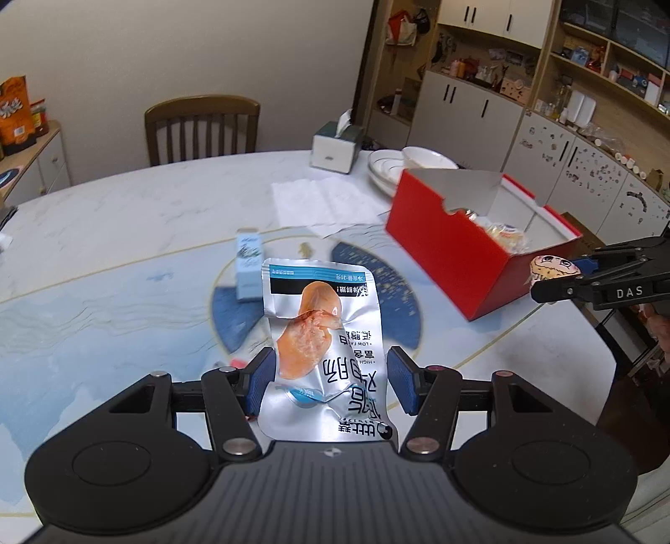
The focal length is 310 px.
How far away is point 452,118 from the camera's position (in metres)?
2.097

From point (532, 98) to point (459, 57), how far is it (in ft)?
3.169

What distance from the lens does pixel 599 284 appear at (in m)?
0.159

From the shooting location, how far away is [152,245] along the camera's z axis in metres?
0.378

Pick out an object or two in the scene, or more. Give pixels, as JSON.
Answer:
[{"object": "blue band", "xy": [307, 271]}]

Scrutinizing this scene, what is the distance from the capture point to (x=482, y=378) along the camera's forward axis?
30.7 cm

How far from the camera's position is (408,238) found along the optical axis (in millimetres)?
444

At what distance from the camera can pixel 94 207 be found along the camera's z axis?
1.381 ft

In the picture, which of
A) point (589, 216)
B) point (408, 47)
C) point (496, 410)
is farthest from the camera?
point (408, 47)

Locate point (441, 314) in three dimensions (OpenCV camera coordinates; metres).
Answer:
(0.136, 0.043, 0.371)

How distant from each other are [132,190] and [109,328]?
31.8 centimetres

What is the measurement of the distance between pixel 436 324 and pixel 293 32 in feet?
4.011

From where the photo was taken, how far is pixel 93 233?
1.233 feet

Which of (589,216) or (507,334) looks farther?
(589,216)

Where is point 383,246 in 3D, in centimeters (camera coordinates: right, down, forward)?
(7.6, -4.9, 45.7)

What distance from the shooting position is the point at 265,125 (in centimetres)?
120.2

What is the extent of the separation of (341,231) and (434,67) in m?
2.557

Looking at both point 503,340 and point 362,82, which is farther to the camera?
point 362,82
